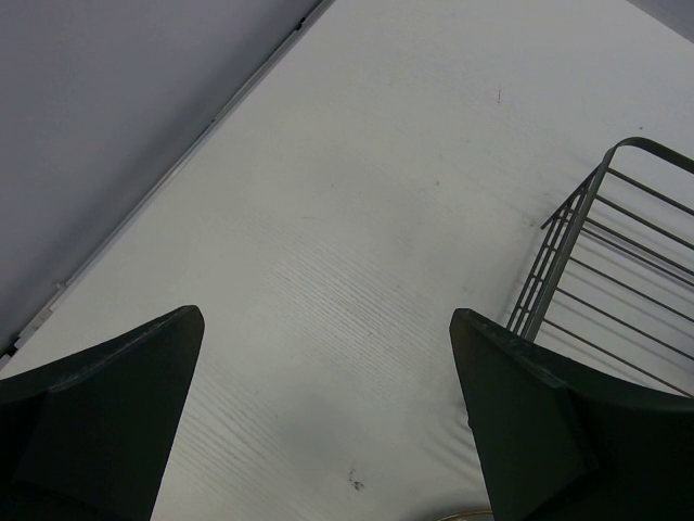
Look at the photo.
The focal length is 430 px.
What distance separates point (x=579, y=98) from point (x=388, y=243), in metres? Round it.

0.25 metres.

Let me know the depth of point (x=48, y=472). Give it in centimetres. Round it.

7 centimetres.

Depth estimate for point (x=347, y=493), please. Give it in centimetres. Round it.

33 centimetres.

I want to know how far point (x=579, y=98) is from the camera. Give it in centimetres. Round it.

42 centimetres.

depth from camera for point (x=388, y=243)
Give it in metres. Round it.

0.38 metres.

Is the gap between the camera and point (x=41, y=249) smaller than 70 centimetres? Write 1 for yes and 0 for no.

1

